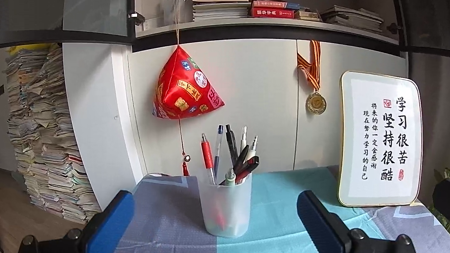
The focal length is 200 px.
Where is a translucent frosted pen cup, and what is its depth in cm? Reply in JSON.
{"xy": [225, 204], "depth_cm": 22.5}
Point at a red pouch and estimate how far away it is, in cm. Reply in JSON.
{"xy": [184, 93], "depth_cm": 42.8}
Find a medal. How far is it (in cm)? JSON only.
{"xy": [316, 104], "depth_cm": 53.8}
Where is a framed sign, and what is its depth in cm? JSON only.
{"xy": [382, 111], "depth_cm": 25.5}
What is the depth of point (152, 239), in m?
0.24
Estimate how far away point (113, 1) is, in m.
0.41
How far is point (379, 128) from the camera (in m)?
0.26
